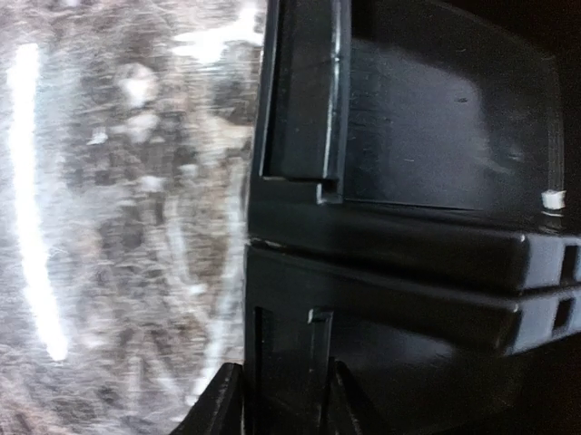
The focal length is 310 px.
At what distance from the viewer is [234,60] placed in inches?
3.94

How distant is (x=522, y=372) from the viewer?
0.459 ft

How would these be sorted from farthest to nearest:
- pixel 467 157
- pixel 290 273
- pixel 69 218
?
pixel 467 157 → pixel 69 218 → pixel 290 273

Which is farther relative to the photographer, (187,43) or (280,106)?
(187,43)

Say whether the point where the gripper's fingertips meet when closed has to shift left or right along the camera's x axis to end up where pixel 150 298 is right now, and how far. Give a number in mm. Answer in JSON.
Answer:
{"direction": "left", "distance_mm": 47}

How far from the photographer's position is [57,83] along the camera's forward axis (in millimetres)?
84

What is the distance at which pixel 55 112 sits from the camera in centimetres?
8.5

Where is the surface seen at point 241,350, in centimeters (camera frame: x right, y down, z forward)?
(-1.6, 5.1, 11.1)

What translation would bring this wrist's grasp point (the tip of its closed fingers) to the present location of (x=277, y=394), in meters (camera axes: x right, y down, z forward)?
(-0.002, -0.002, -0.015)

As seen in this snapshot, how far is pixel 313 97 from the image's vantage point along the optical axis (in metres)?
0.07

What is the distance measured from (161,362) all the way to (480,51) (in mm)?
200

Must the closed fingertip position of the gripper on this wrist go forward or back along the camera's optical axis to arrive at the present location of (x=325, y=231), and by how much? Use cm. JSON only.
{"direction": "back", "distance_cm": 2.8}

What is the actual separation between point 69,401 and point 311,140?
0.451ft

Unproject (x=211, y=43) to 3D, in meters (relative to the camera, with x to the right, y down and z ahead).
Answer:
(-0.025, -0.063, 0.097)

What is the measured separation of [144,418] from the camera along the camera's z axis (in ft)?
0.34

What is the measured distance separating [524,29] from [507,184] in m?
0.09

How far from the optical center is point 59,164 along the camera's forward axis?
8.8 centimetres

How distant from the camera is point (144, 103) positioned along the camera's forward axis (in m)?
0.09

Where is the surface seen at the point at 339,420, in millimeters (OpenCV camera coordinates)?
(15, 53, 69)

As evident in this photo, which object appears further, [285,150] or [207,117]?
[207,117]

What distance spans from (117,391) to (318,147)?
118 millimetres

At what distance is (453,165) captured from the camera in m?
0.12

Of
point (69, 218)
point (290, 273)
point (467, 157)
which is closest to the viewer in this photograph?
point (290, 273)

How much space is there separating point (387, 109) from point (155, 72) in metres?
0.09

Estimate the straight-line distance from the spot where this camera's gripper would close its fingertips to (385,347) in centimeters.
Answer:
4.6

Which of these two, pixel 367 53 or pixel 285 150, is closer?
pixel 285 150

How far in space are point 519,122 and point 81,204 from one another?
0.20 meters
